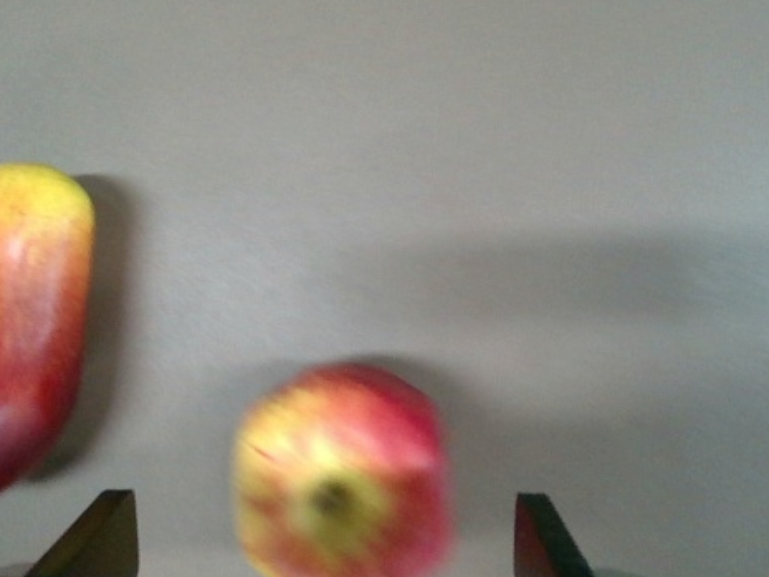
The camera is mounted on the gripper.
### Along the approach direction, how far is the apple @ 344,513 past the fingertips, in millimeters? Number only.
11

